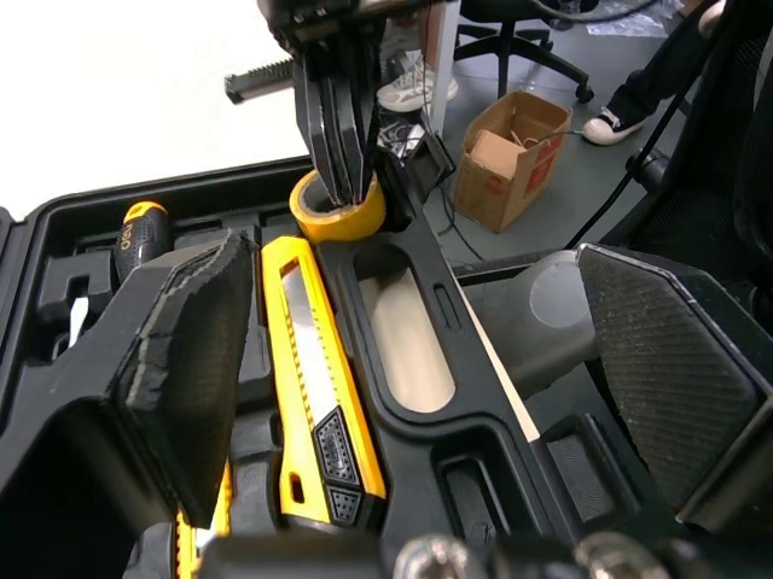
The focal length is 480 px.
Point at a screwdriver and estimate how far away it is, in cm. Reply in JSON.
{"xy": [143, 238], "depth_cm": 22.2}
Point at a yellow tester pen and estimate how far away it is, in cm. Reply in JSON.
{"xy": [331, 481], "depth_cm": 16.4}
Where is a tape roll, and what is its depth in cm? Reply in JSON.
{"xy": [350, 223], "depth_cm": 22.0}
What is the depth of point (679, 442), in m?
0.069
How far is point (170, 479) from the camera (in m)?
0.062
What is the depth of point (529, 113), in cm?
131.7
